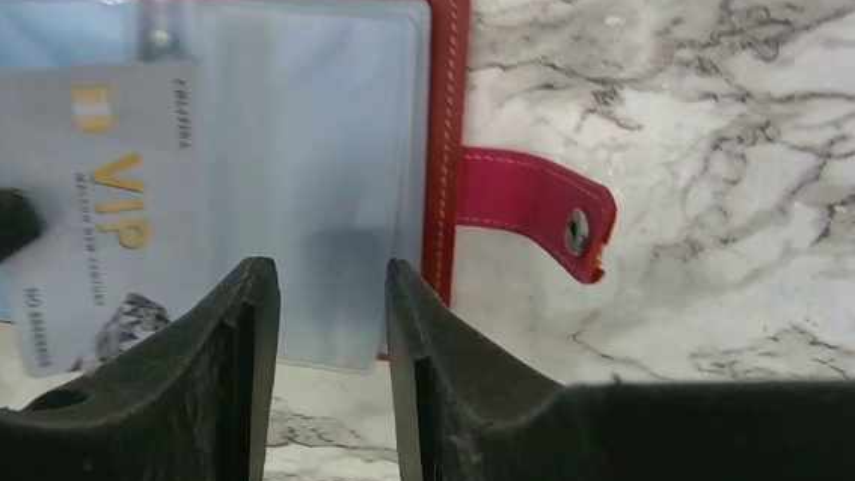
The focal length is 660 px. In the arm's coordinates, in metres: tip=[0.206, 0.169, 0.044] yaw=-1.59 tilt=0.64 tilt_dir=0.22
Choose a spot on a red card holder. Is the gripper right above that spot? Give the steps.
Red card holder: at (505, 190)
Spot straight below the gripper: (350, 238)
Offset right in the image ≈ 0.040 m
Offset up in the image ≈ 0.014 m
Image right, in the arm's axes = (cos(yaw), sin(yaw)) = (cos(-1.59), sin(-1.59)) = (-0.019, -1.000)
Image up, in the arm's axes = (-sin(yaw), cos(yaw)) = (1.000, -0.019)
Move = offset right × image right + offset up × image up = 0.040 × (-0.019, -1.000) + 0.014 × (1.000, -0.019) = (0.013, -0.040) m
Goal = tip + move = (0.206, 0.169) + (0.013, -0.040) = (0.219, 0.129) m
Distance to move = √(0.013² + (-0.040)²) = 0.042 m
Lined up (within 0.02 m)? 0.042 ≥ 0.02, so no
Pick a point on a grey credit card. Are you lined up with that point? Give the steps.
Grey credit card: at (83, 127)
Spot straight below the gripper: (350, 238)
Offset right in the image ≈ -0.063 m
Offset up in the image ≈ 0.032 m
Image right, in the arm's axes = (cos(yaw), sin(yaw)) = (cos(-1.59), sin(-1.59)) = (-0.019, -1.000)
Image up, in the arm's axes = (-sin(yaw), cos(yaw)) = (1.000, -0.019)
Move = offset right × image right + offset up × image up = -0.063 × (-0.019, -1.000) + 0.032 × (1.000, -0.019) = (0.033, 0.062) m
Goal = tip + move = (0.206, 0.169) + (0.033, 0.062) = (0.239, 0.231) m
Distance to move = √(0.033² + 0.062²) = 0.070 m
Lined up (within 0.02 m)? 0.070 ≥ 0.02, so no
